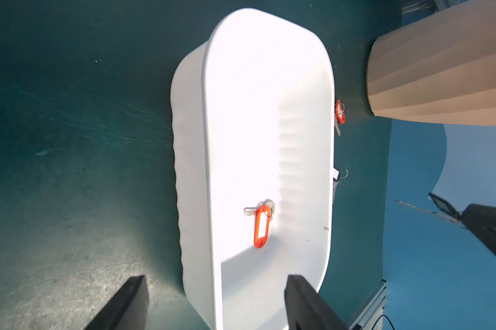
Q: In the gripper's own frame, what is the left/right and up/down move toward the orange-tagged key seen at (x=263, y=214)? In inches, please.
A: Right: 2.1 in / down: 4.0 in.
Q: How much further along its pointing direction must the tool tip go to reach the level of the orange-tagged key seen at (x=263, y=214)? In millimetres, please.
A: 139 mm.
